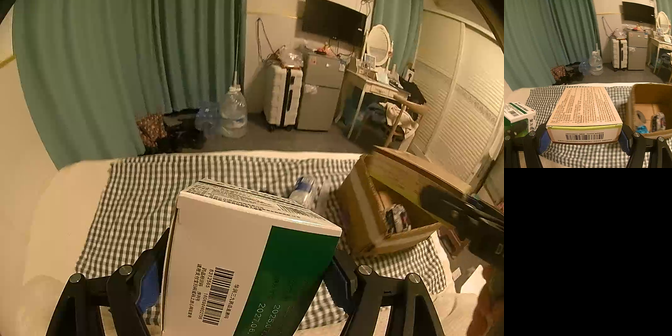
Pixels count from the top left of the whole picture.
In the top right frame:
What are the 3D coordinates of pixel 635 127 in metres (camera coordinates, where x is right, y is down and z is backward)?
(0.153, 0.135, -0.246)

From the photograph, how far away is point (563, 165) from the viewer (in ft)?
0.896

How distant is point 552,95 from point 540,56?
3.241 feet

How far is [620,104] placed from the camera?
47.5 cm

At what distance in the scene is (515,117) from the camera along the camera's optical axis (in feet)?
0.367

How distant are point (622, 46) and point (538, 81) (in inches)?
58.44

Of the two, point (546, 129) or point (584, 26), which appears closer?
point (546, 129)

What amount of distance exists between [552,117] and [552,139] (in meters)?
0.024

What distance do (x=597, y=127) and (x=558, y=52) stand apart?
2.129 metres

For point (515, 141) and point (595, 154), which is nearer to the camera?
point (515, 141)

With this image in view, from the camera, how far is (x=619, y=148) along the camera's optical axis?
11.96 inches

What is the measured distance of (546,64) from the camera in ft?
4.723

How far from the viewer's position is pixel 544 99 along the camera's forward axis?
0.606 meters

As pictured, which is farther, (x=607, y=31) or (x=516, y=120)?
(x=607, y=31)

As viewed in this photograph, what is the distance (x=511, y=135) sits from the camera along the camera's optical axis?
0.287 ft

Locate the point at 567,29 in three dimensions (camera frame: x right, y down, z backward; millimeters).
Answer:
(-442, -1229, -1784)

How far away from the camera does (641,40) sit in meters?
1.313
